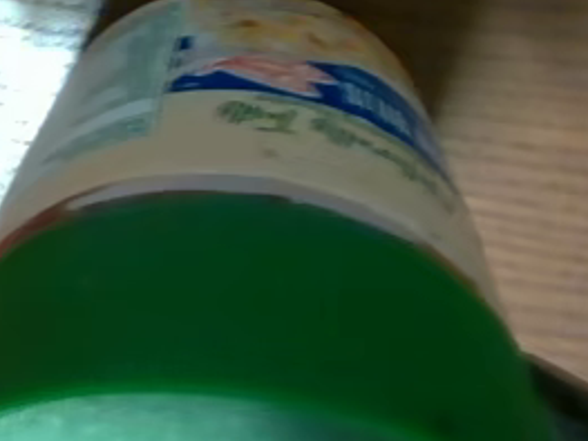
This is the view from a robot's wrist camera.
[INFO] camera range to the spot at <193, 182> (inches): 3.0
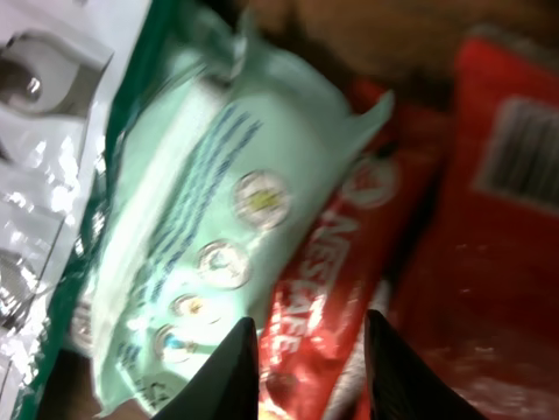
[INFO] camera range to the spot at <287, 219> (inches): 3.5
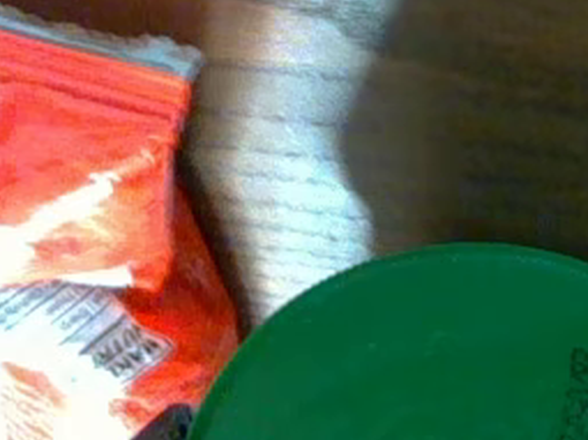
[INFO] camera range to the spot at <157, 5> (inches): 4.3
